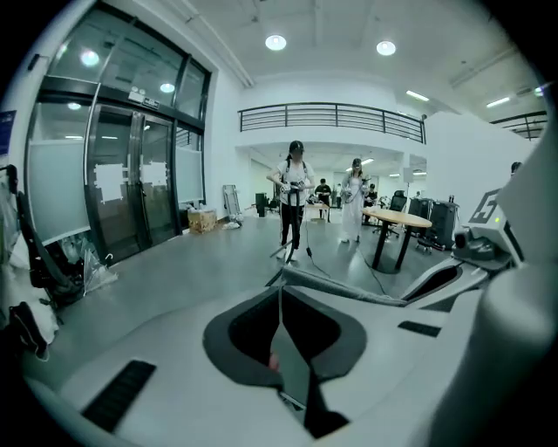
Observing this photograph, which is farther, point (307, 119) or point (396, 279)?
point (307, 119)

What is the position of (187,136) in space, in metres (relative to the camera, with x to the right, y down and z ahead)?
(-2.097, -1.970, 2.335)

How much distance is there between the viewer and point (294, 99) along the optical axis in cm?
307.9

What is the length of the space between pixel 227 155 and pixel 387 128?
4787 mm

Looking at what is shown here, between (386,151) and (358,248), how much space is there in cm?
322.4

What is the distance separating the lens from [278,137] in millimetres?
3400

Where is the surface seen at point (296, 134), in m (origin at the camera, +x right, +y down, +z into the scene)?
(0.462, -2.465, 3.285)

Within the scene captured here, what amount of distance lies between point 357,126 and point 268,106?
267.4cm

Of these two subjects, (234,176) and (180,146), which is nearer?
(180,146)

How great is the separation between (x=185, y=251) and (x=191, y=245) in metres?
0.21

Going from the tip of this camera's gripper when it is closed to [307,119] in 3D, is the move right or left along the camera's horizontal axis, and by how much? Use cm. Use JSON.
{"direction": "right", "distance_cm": 78.2}

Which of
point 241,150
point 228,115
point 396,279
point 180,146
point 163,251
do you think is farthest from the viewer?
point 241,150

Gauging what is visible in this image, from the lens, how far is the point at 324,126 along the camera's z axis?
120.66 inches

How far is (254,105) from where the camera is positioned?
10.965 ft

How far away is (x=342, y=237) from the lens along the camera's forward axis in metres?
2.59

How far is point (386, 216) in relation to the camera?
132.2 cm

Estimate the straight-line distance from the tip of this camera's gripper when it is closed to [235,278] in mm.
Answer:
1483

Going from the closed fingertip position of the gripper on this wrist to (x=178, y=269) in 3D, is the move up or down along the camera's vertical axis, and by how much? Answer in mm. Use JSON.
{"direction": "down", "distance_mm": 545}

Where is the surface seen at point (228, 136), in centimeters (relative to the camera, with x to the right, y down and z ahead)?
(-146.5, -248.8, 327.6)

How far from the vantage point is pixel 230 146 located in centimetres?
345.3

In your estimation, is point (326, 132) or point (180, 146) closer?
point (180, 146)

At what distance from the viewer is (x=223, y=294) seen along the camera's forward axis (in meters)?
1.13

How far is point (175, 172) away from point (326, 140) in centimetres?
373.4

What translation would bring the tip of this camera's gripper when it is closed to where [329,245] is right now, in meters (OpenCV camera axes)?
(0.888, 0.366, 2.165)

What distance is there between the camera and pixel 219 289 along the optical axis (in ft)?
3.91

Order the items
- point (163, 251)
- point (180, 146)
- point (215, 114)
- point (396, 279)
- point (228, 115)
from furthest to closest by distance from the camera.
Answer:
point (228, 115), point (215, 114), point (180, 146), point (163, 251), point (396, 279)

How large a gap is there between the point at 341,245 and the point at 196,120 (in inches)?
164.88
